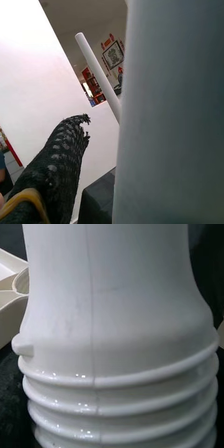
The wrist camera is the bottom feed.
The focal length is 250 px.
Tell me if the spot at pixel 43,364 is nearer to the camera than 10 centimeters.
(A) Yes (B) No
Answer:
A
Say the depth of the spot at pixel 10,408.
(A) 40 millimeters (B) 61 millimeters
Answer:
B
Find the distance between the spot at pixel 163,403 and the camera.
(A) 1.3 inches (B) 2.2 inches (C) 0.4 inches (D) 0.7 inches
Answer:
B
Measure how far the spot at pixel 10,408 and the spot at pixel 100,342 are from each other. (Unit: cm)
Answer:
2.8 centimeters
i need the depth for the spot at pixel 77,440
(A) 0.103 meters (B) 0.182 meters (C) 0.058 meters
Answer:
C
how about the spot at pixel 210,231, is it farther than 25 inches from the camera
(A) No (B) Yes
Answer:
A
